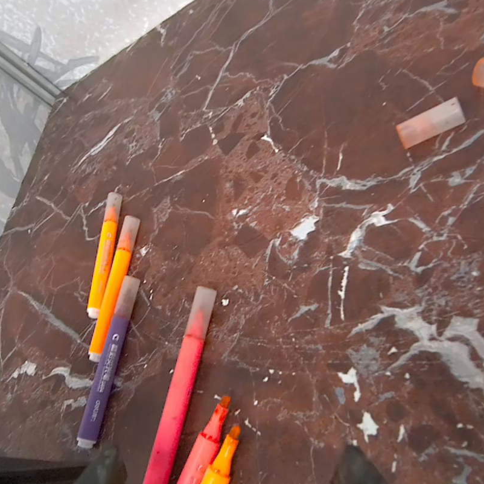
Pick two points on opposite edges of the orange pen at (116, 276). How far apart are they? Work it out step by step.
Actual size ≈ 13.3 cm
Opposite edges: (94, 361), (133, 216)
Apparent size = √((133 - 94)² + (361 - 216)²) = 150 px
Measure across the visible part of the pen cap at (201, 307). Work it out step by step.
Actual size ≈ 3.6 cm
Opposite edges: (194, 337), (207, 288)
Apparent size = √((207 - 194)² + (337 - 288)²) = 51 px
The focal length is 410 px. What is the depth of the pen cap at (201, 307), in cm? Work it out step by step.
Depth = focal length × actual size / apparent size = 410 × 3.6 / 51 = 28.9 cm
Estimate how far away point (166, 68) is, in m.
0.531
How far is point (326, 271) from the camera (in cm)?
26.3
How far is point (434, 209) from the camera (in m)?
0.236
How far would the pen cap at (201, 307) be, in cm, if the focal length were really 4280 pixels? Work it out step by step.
Depth = focal length × actual size / apparent size = 4280 × 3.6 / 51 = 302.1 cm
